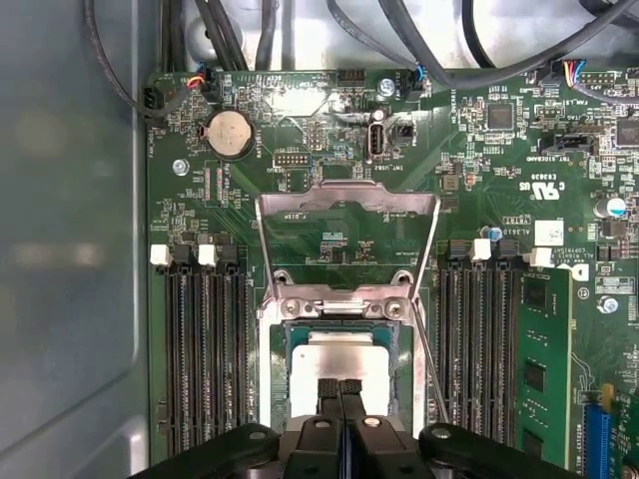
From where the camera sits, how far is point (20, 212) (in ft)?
0.365

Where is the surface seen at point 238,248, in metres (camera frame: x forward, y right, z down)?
(0.168, -0.033, 0.002)

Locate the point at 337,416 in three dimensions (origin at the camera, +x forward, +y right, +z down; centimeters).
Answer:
(12.4, 0.7, 5.4)

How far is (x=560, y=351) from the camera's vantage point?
15.0cm

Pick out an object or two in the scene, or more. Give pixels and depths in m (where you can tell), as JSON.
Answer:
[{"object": "green memory module", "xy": [544, 370], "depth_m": 0.157}, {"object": "cpu cover", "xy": [344, 196]}, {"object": "thin metal locking lever", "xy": [429, 360], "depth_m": 0.179}]

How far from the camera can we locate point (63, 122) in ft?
0.425

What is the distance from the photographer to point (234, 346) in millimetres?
182

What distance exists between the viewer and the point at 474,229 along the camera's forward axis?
7.07 inches

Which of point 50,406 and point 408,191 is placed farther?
point 408,191

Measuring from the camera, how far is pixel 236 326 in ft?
0.596

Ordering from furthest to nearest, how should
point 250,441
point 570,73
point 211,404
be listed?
point 211,404
point 570,73
point 250,441

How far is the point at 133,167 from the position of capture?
0.577ft

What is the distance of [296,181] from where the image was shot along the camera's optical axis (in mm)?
182

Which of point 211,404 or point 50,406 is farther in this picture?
point 211,404

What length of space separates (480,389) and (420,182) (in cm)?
9.8

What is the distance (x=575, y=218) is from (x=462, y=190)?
0.053 meters

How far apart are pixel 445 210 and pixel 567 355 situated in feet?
0.241

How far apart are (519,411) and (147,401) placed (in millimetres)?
169
